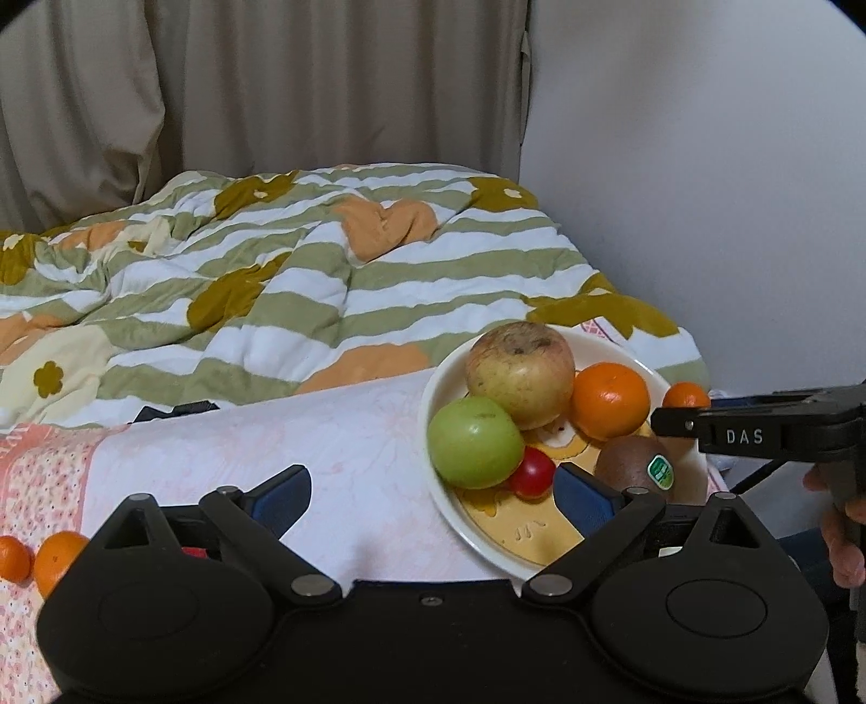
the green apple broader than 30 millimetres
Format: JSON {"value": true}
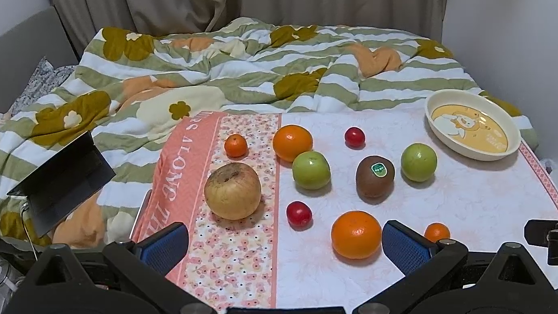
the kiwi broader than 99 millimetres
Format: JSON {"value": false}
